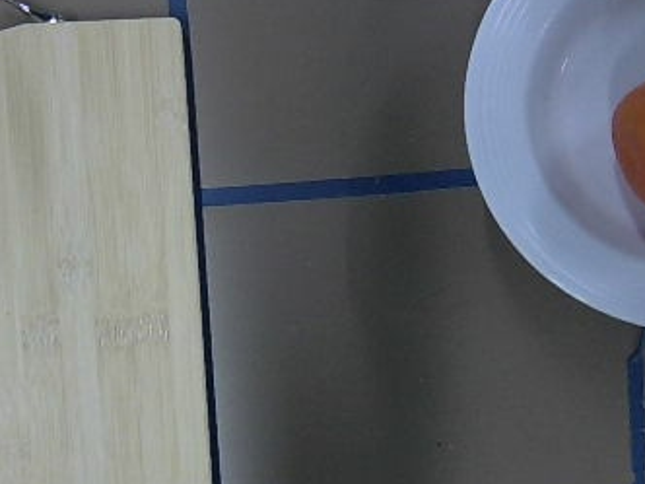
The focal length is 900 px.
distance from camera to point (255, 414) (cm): 49.3
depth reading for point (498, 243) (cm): 50.2
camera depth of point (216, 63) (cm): 48.5
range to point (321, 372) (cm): 49.5
